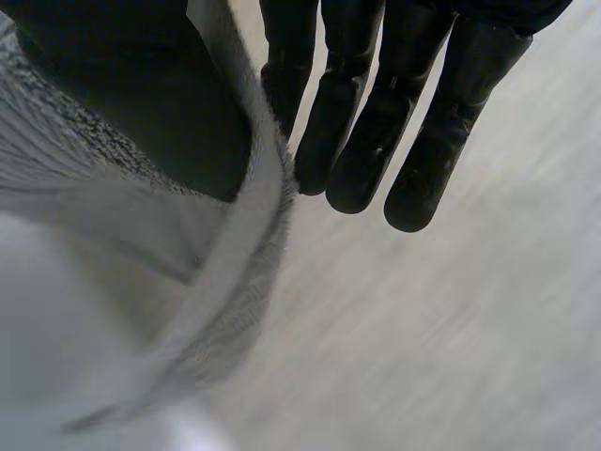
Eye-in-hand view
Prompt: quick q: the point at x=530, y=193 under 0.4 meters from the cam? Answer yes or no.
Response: No.

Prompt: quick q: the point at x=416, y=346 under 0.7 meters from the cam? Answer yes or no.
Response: Yes.

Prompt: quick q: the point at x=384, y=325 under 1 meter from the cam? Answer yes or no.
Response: Yes.

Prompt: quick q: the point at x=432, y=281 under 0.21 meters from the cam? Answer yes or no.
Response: No.

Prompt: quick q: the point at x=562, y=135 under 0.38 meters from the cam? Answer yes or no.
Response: No.

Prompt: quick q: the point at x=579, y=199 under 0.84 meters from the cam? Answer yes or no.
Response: Yes.

